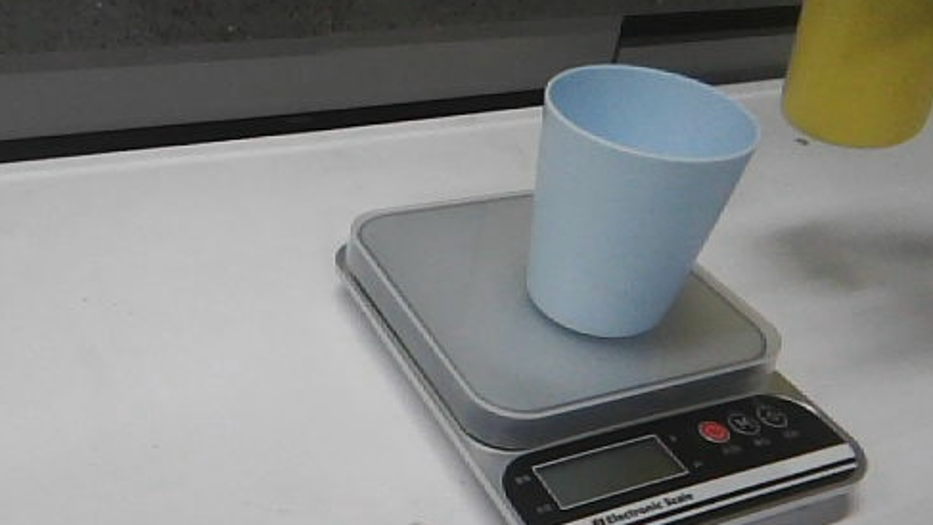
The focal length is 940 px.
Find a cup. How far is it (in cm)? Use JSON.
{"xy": [654, 204], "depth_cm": 31.8}
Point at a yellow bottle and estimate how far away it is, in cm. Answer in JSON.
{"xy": [876, 33], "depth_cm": 38.2}
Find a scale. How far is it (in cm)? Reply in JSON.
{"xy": [615, 449], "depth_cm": 34.6}
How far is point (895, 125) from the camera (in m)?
0.41
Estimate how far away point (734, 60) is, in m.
0.70
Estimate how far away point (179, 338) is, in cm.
40.5
